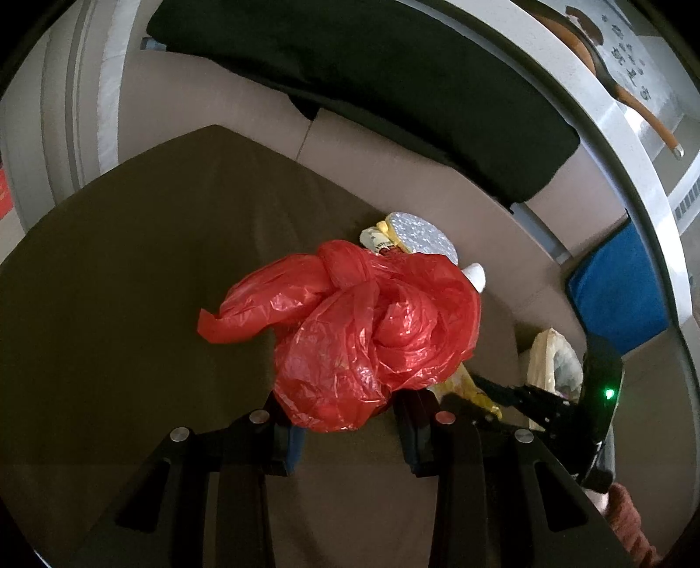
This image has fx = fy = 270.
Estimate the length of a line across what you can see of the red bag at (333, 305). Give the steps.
True span ≈ 6.0 cm
Edges: (305, 254), (387, 401)
Span in the image = sqrt((387 - 305)^2 + (401 - 254)^2) = 168 px
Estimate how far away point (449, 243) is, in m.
0.348
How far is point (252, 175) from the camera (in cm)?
28.1
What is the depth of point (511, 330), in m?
0.368
